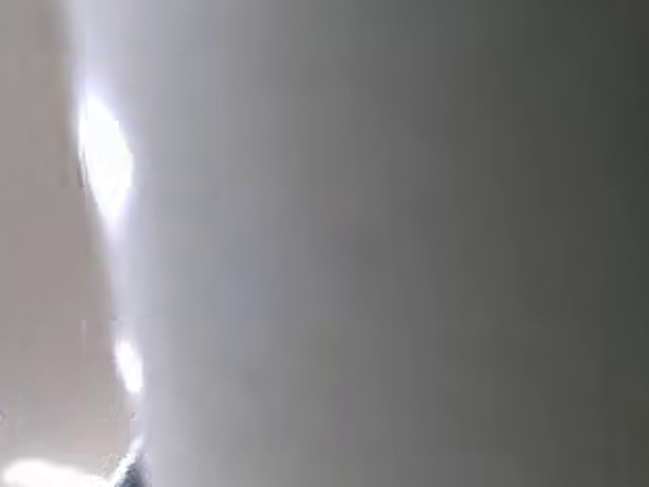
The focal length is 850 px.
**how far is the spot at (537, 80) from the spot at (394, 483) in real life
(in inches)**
1.0

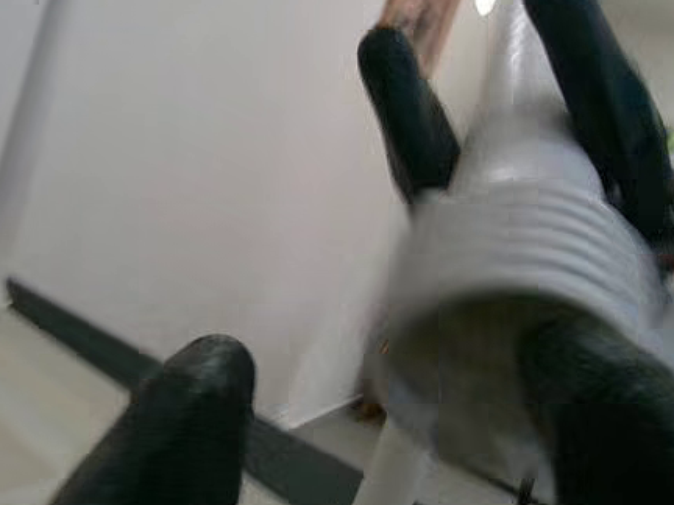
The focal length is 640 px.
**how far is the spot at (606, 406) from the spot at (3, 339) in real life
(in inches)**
23.3

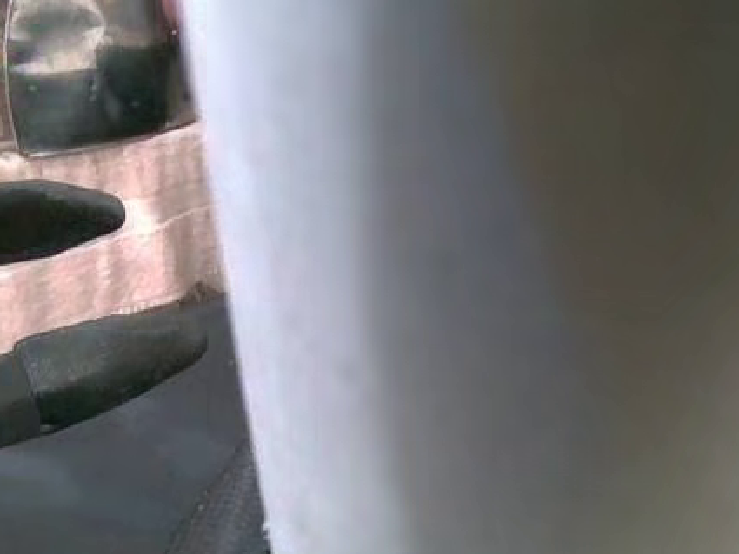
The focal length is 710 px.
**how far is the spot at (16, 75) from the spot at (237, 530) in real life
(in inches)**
28.4

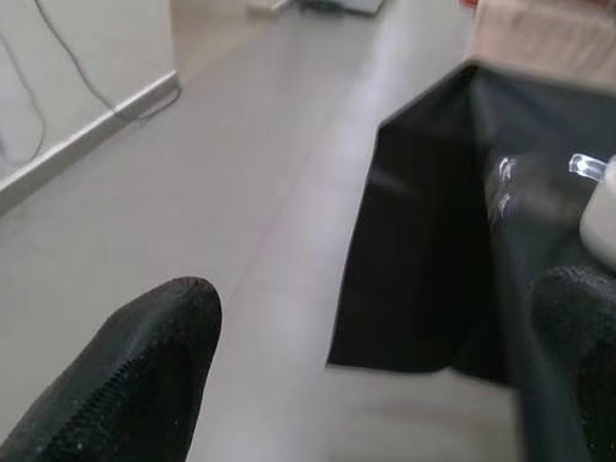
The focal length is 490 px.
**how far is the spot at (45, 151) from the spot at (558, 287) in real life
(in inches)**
56.0

